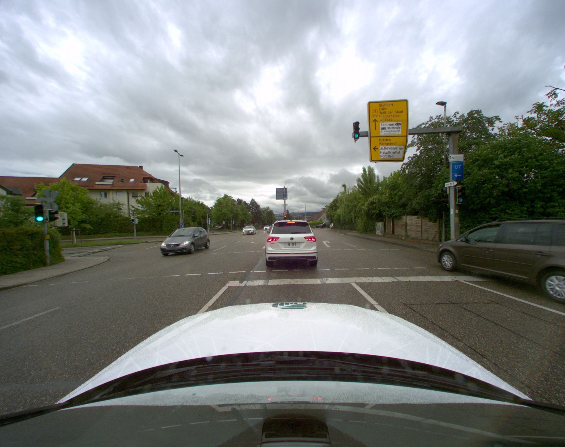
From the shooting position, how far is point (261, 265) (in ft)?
25.5

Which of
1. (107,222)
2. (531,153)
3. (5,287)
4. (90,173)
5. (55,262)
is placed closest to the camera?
(5,287)

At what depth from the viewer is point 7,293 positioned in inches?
228

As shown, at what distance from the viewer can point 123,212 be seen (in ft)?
133

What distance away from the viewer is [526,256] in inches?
179

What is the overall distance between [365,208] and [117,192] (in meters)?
44.7

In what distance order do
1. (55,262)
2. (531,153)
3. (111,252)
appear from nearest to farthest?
(531,153) → (55,262) → (111,252)

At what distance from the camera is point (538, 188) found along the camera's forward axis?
880 centimetres

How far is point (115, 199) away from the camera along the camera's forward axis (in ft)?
132

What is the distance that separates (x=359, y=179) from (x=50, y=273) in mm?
25581

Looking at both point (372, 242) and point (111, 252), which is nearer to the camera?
point (372, 242)

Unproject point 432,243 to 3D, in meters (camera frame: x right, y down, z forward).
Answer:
(9.43, 1.37, 13.65)

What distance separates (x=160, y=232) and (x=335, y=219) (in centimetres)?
3309

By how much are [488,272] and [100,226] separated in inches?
1794

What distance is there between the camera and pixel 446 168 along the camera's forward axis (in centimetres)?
1181

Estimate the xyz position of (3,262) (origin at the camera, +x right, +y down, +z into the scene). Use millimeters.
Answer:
(-10784, 1525, 8046)

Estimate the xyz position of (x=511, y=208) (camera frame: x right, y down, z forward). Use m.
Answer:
(10.03, -0.60, 9.43)

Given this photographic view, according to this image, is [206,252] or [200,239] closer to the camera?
[206,252]

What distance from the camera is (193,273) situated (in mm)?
7018

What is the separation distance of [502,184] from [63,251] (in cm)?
2181

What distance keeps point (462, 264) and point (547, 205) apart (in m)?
6.61

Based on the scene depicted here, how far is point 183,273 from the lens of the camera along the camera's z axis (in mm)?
7012

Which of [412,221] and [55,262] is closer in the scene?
[55,262]
